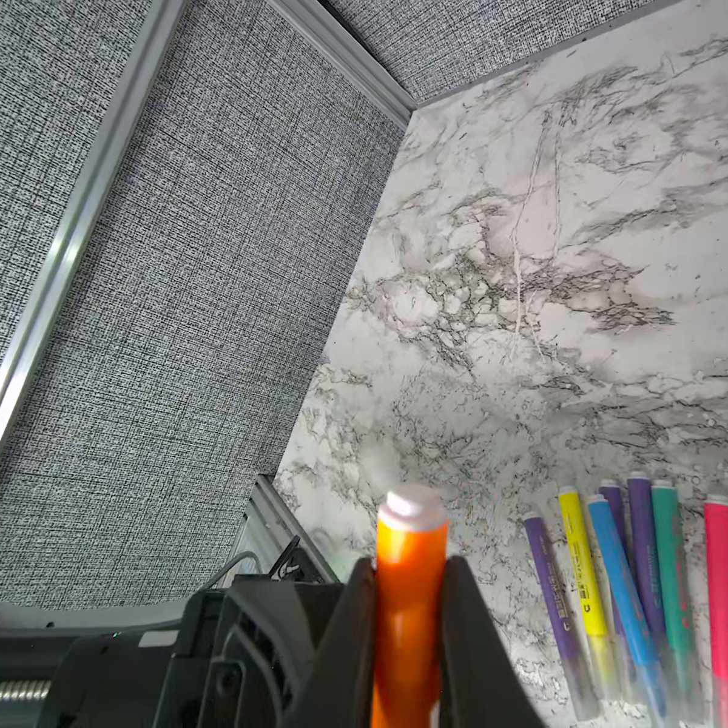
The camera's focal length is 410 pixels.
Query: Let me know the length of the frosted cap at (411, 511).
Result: The maximum extent of the frosted cap at (411, 511) is roughly 13 mm.
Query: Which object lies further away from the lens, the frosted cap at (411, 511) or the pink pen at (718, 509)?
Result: Of the two, the frosted cap at (411, 511) and the pink pen at (718, 509), the farther is the pink pen.
